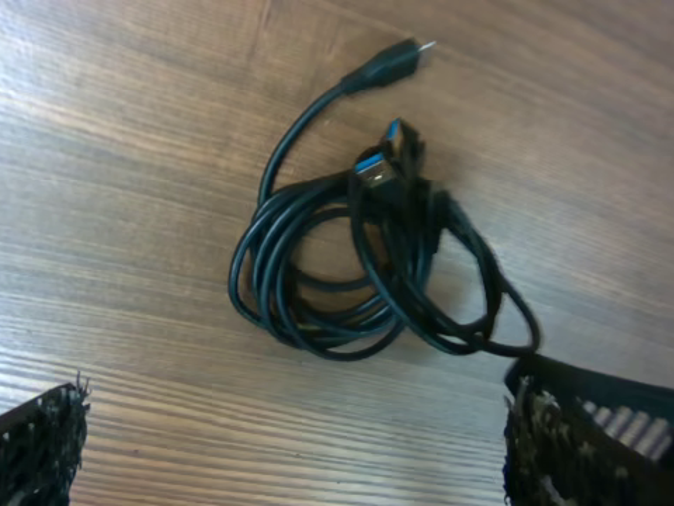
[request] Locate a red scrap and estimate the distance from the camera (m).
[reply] red scrap not found
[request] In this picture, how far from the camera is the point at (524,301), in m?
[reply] 0.319 m
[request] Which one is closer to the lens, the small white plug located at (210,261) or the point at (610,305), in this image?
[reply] small white plug not found
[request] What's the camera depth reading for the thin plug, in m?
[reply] 0.243 m
